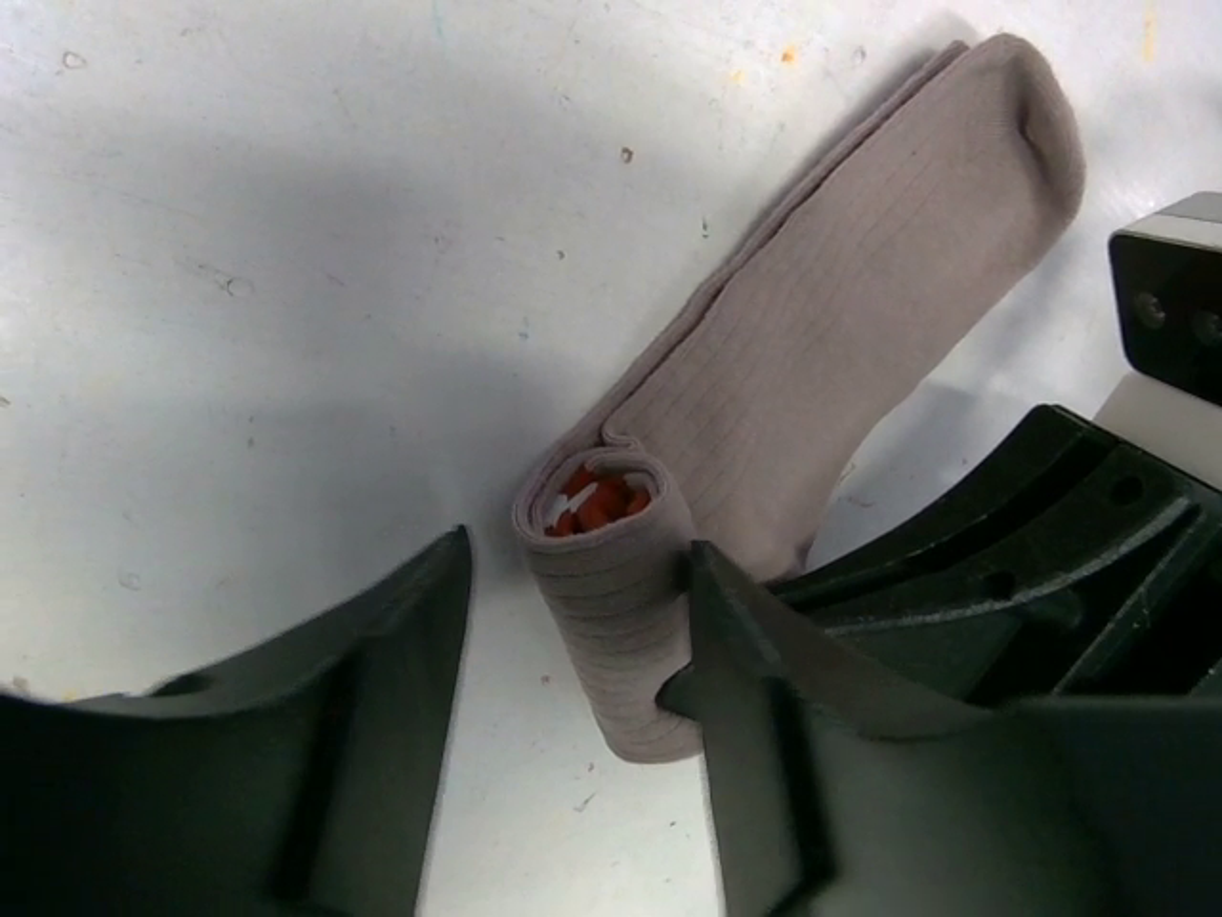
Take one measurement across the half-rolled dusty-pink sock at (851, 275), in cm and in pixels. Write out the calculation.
Actual span: about 18.4 cm
Edge pixels: (575, 668), (1018, 38)
Span in pixels = sqrt((1018 - 575)^2 + (668 - 38)^2) = 770 px
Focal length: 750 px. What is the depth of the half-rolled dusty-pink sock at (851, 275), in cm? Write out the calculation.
Depth = focal length * actual span / span in pixels = 750 * 18.4 / 770 = 17.9 cm
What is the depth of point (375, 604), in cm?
10.4
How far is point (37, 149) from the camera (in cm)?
9.9
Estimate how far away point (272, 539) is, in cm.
13.9
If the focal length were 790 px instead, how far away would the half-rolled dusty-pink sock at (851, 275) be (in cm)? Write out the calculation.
Depth = focal length * actual span / span in pixels = 790 * 18.4 / 770 = 18.9 cm
